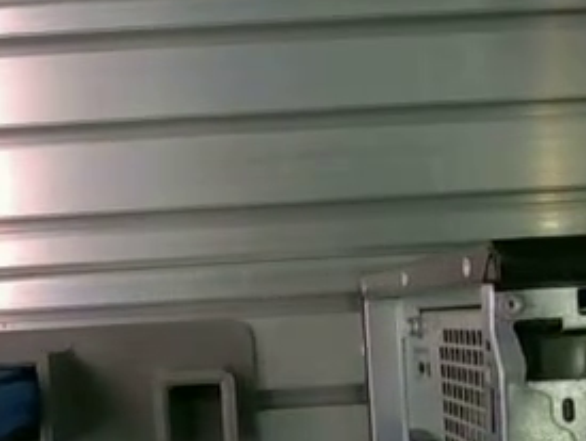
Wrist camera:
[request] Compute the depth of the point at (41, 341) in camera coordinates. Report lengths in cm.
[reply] The camera is 34.4 centimeters from the point at (41, 341).
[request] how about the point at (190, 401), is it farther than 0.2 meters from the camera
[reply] yep
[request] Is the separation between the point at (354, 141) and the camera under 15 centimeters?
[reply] nope
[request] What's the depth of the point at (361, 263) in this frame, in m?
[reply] Somewhere near 0.368 meters.
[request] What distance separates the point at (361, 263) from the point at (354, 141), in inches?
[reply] That's roughly 2.1 inches.
